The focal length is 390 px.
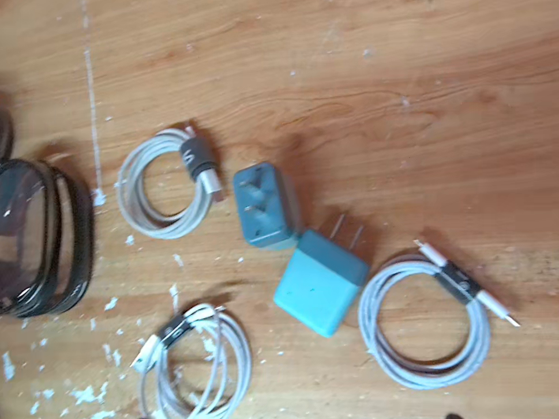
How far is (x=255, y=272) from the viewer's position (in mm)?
257

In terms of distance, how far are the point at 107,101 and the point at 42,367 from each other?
7.82 inches

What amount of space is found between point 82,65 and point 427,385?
0.346 metres

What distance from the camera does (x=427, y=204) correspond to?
0.228 m

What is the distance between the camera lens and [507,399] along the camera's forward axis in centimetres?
19.8

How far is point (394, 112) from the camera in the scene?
0.244 m

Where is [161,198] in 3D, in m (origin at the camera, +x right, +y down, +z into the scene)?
(-0.086, -0.007, 0.291)

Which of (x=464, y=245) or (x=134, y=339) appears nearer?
(x=464, y=245)

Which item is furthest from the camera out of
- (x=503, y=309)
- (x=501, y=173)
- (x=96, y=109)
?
(x=96, y=109)

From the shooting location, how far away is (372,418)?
0.218m

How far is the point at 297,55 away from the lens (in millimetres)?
273

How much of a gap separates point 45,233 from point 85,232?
27 millimetres

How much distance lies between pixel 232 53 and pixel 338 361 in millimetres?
214

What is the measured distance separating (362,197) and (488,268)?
0.082 m

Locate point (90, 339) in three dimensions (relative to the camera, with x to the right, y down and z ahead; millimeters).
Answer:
(-138, 89, 290)

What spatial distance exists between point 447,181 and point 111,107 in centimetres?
26.1

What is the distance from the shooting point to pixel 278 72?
276 millimetres

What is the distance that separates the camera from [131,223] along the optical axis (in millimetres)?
273

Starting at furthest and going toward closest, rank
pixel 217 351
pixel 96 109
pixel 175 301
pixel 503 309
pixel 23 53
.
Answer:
pixel 23 53 → pixel 96 109 → pixel 175 301 → pixel 217 351 → pixel 503 309

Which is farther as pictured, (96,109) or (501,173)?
(96,109)

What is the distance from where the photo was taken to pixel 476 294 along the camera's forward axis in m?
0.200

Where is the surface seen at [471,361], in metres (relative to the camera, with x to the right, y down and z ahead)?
(0.101, 0.075, 0.196)

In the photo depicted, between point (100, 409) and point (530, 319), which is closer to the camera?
point (530, 319)
